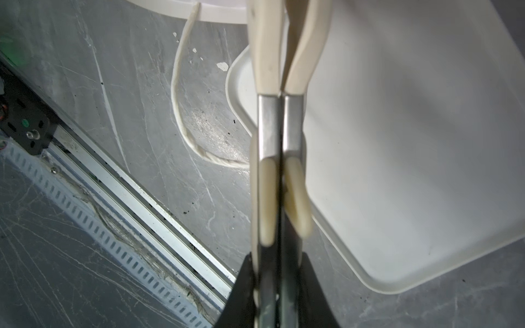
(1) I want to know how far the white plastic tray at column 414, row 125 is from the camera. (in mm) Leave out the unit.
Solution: 183
